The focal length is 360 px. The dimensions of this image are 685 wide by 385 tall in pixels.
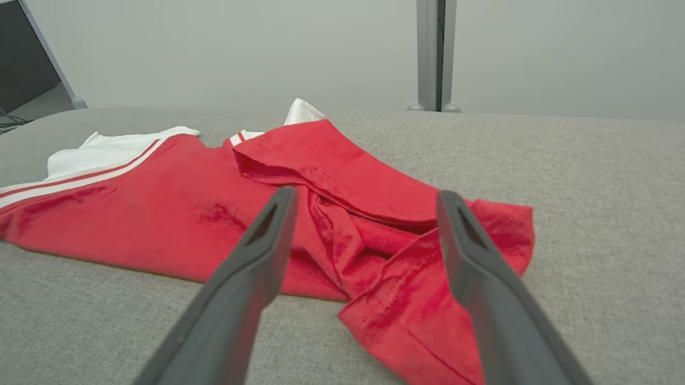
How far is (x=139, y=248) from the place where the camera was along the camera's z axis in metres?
0.238

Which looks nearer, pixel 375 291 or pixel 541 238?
pixel 375 291

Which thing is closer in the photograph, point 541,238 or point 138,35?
point 541,238

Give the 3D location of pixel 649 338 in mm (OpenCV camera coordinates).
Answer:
(147, 71, 156)

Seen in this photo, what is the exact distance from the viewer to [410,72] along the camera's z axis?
650 millimetres

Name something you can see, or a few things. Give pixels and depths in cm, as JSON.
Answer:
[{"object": "garment", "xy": [199, 213], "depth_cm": 25.0}]

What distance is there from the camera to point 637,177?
24.8 cm

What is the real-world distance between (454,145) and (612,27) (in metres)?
0.424

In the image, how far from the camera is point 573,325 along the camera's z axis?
6.60 inches

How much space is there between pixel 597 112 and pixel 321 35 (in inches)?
20.47

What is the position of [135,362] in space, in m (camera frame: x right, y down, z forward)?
(-0.108, 0.088, 0.192)

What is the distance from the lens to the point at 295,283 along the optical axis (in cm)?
20.6

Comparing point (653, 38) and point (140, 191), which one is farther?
point (653, 38)

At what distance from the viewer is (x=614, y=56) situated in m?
0.521

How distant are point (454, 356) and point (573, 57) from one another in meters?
0.597

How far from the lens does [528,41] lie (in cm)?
55.4

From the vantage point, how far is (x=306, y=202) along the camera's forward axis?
0.211 meters

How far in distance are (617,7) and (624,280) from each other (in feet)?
1.697
